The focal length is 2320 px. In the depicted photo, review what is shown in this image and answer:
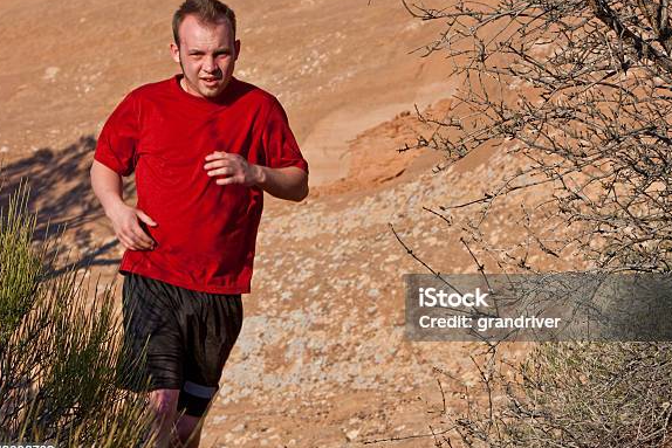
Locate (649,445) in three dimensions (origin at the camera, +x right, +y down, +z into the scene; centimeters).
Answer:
(144, 102, 1070)

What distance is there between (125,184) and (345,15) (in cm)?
543

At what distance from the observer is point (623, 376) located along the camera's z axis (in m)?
10.5

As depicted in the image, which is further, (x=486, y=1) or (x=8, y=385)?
(x=486, y=1)

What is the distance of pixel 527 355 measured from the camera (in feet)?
60.8

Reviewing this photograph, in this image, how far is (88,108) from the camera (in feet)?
132

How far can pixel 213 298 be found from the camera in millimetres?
8844

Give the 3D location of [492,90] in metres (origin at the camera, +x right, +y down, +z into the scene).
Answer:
(1.93, -1.65, 28.67)

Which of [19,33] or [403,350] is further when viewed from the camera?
[19,33]

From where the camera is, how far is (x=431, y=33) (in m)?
34.3

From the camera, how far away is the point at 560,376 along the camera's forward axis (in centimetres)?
1146

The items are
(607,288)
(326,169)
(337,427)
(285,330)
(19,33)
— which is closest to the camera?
(607,288)

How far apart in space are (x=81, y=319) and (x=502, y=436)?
3.67m

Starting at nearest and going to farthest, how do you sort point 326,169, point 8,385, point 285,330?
point 8,385
point 285,330
point 326,169

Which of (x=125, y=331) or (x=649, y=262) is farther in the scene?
(x=649, y=262)

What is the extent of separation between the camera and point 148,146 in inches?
347

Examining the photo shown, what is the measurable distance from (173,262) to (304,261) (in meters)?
17.6

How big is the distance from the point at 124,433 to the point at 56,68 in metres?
37.3

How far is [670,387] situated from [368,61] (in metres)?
24.5

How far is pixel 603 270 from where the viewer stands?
9.99m

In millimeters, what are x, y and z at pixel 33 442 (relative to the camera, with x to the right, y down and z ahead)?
(-1031, 746, 7915)

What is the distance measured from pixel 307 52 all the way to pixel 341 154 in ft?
21.5

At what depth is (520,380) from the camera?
18.0m
